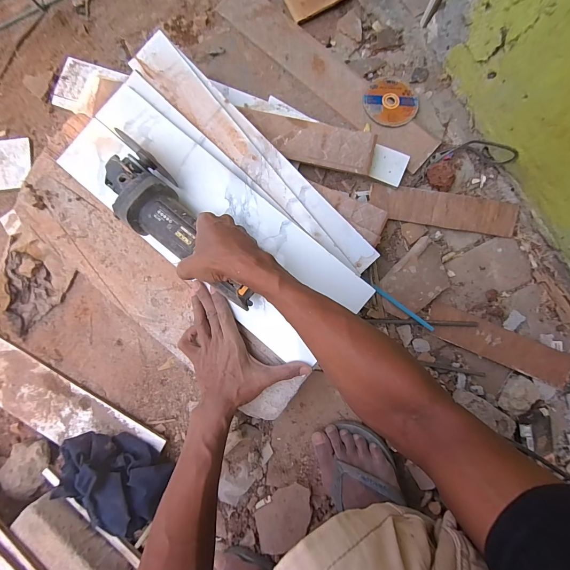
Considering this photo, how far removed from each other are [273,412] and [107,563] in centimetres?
35.7

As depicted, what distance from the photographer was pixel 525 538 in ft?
0.53

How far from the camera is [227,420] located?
383 millimetres

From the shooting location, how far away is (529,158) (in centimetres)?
46.8

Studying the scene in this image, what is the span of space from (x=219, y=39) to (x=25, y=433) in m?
0.81

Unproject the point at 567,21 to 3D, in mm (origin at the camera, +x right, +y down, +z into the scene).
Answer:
(326, -305, 341)

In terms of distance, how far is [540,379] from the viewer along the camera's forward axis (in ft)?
1.65

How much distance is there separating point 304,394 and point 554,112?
554mm

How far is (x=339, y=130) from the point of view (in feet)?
1.66

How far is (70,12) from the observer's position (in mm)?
606

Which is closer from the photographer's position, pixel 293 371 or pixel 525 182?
pixel 293 371

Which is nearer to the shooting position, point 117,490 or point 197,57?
point 117,490

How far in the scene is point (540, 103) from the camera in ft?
1.35

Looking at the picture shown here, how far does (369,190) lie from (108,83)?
0.50 metres

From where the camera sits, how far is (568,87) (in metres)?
0.37

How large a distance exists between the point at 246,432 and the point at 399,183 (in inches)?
20.09

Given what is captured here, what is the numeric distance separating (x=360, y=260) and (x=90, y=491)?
1.748ft

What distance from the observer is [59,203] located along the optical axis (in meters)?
0.48

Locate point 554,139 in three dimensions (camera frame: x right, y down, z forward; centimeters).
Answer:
(38.0, -20.5, 41.6)

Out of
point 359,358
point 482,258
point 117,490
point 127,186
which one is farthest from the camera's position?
point 482,258

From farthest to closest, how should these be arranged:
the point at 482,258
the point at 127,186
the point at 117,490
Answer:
the point at 482,258
the point at 117,490
the point at 127,186

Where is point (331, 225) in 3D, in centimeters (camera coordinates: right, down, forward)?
(7.6, -9.7, 49.0)
